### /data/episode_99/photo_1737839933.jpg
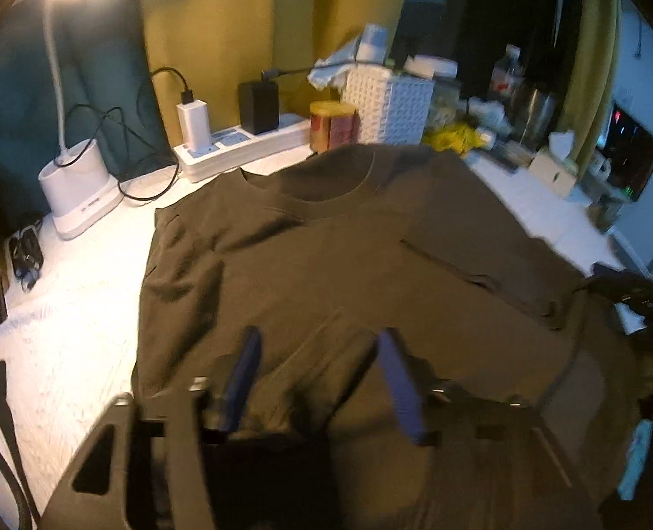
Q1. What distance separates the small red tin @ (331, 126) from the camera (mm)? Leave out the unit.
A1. 292

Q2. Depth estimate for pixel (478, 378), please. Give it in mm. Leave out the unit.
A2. 156

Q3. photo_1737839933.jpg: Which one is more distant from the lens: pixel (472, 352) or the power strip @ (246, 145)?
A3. power strip @ (246, 145)

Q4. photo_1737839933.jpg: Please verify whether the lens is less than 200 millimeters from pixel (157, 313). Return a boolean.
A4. True

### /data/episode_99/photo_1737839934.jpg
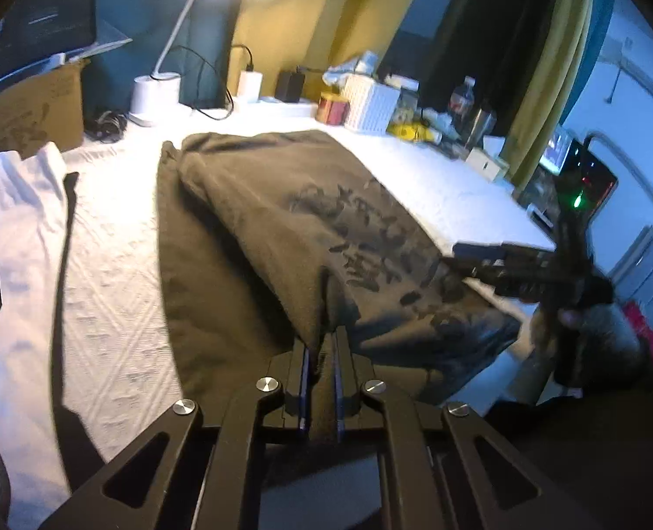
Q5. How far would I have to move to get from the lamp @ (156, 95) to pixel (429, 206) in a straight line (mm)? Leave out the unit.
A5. 465

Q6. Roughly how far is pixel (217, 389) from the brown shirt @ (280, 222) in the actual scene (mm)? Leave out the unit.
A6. 108

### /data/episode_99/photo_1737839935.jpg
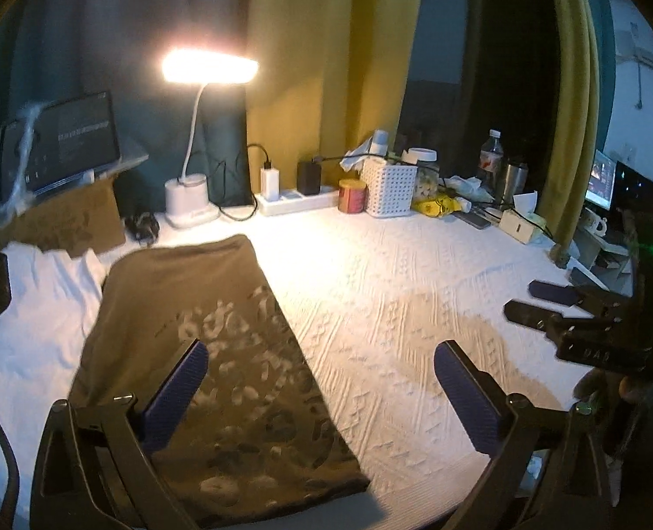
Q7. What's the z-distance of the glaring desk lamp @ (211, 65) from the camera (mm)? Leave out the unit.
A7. 269

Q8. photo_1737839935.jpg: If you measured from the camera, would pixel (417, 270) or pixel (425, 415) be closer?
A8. pixel (425, 415)

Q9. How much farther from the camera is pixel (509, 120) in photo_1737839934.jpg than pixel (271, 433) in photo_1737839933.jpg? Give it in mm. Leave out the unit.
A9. 564

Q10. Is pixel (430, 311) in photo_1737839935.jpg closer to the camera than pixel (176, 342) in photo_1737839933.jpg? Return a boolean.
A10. False

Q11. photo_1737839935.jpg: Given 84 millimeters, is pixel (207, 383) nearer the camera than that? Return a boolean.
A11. False

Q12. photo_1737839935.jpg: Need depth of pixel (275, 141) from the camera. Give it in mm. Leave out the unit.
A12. 491

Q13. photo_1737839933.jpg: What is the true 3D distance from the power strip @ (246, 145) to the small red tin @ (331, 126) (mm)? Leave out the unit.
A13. 104

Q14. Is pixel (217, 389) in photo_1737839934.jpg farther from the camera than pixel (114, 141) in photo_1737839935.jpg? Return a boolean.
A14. False

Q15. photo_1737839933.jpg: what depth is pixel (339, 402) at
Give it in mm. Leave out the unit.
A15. 144

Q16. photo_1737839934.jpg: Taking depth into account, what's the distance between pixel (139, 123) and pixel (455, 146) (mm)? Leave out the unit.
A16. 715

